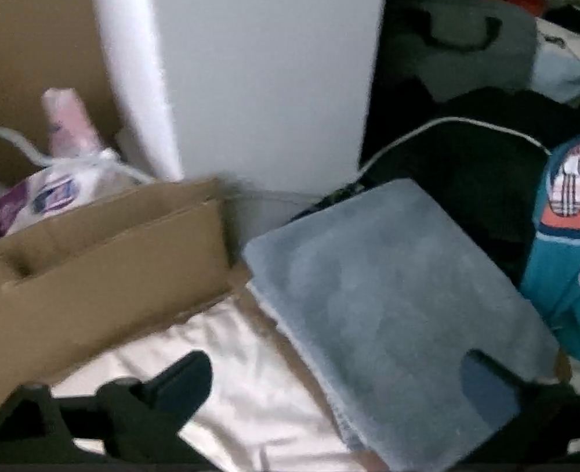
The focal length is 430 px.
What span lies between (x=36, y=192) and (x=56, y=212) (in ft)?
0.098

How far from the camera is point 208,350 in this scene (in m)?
0.457

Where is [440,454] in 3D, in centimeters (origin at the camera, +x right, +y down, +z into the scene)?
(11.5, 17.4, 29.5)

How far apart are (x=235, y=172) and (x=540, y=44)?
0.671m

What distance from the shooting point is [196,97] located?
0.355m

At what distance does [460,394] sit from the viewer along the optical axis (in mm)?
329

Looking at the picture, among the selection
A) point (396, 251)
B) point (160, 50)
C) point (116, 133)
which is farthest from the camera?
point (116, 133)

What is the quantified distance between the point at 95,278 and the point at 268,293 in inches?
6.52

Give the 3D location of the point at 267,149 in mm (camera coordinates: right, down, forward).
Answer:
(-24, -89, 439)

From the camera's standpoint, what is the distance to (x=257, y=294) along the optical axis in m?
0.395

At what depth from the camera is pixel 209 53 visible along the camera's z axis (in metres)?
0.338

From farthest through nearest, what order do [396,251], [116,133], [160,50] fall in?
[116,133], [396,251], [160,50]

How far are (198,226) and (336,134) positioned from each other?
0.667 ft

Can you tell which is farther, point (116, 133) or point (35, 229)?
point (116, 133)

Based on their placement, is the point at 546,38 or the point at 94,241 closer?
the point at 94,241

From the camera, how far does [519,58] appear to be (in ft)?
2.202

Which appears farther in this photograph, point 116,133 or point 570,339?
point 116,133

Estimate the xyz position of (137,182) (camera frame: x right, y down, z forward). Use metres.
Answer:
(-0.152, -0.054, 0.408)

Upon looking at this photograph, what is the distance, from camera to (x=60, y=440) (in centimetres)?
6.6

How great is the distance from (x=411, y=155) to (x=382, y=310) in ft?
1.004

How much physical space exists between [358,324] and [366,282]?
0.046 meters

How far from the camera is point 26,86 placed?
19.52 inches

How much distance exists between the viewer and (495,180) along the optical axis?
57.6 centimetres
